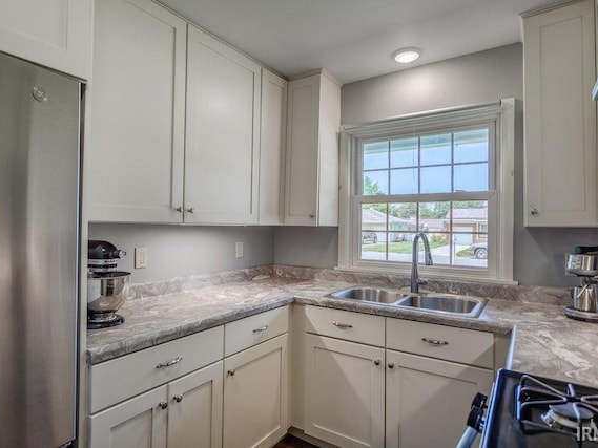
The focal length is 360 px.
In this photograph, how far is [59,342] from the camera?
1041 mm

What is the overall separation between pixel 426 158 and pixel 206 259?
160 centimetres

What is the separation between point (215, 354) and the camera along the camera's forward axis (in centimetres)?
159

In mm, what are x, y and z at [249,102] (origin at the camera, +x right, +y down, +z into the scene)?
(-307, -758, 2217)

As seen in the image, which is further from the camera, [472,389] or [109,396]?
[472,389]

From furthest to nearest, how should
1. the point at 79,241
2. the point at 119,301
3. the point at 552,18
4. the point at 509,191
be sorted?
the point at 509,191
the point at 552,18
the point at 119,301
the point at 79,241

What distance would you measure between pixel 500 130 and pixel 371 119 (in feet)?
2.68

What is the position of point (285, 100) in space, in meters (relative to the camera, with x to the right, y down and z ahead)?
(-0.10, -0.88, 2.53)

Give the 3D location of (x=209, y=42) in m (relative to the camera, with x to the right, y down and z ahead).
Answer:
(-0.49, -0.99, 1.94)

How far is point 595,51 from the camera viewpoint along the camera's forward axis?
5.31 feet

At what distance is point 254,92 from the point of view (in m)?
2.26

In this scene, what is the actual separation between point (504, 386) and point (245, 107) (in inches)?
74.8

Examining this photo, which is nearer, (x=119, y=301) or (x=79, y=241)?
(x=79, y=241)

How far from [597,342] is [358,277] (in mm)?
1376

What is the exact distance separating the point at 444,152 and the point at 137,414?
219 centimetres

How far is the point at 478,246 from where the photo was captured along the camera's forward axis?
222 centimetres

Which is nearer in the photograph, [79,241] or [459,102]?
[79,241]

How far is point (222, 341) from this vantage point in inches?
63.6

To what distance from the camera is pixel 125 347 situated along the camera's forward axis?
123 cm

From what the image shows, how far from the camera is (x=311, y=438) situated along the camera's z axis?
81.4 inches

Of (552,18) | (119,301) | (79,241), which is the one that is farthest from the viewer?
(552,18)

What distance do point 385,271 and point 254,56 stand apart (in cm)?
165

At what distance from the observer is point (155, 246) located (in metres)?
2.00
